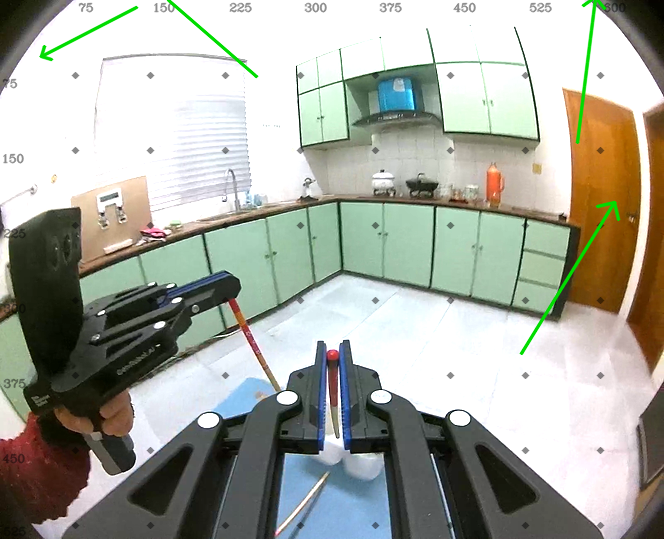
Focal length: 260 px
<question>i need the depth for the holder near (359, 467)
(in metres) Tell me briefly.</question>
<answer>Measured from the camera, the holder near (359, 467) is 0.33 m away.</answer>
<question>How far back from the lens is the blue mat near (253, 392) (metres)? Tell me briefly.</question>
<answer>The blue mat near (253, 392) sits 0.57 m from the camera.</answer>
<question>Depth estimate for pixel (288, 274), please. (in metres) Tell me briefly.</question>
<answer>The camera is separated from pixel (288, 274) by 2.04 m.</answer>
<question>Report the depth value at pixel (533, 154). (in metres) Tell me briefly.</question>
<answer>Pixel (533, 154) appears at a camera distance of 1.52 m.</answer>
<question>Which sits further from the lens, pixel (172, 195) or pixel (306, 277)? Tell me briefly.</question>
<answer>Comparing pixel (172, 195) and pixel (306, 277), the more distant object is pixel (306, 277).</answer>
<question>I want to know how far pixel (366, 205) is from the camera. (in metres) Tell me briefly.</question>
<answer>In camera coordinates, pixel (366, 205) has a depth of 2.22 m.</answer>
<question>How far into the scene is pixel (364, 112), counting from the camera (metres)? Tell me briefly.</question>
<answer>In camera coordinates, pixel (364, 112) has a depth of 2.25 m.</answer>
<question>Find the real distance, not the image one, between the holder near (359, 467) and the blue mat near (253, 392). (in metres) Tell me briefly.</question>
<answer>From the holder near (359, 467) to the blue mat near (253, 392) it is 0.34 m.</answer>
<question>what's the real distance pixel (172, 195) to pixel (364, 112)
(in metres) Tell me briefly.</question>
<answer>The distance of pixel (172, 195) from pixel (364, 112) is about 2.04 m.</answer>
